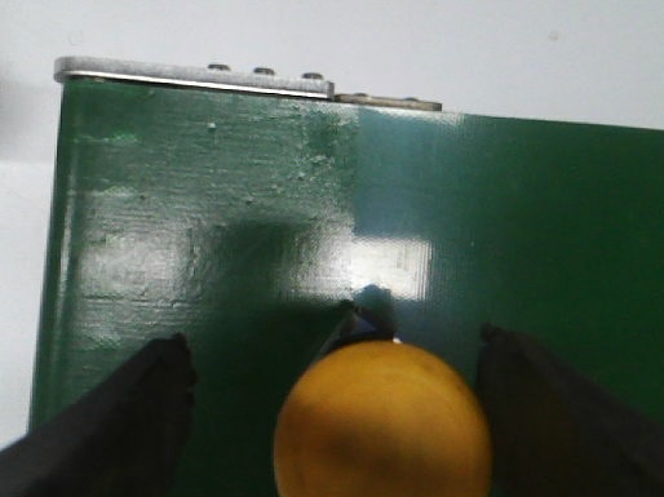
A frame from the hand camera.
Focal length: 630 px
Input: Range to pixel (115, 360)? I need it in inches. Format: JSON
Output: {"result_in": 7.3}
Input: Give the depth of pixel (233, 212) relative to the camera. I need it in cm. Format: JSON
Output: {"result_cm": 18.8}
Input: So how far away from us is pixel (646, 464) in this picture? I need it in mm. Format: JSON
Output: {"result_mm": 70}
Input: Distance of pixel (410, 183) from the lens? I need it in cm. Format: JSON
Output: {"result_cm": 19.3}
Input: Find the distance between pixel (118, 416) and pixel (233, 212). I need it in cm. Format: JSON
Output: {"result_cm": 10.9}
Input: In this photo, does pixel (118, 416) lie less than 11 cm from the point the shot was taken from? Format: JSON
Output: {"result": true}
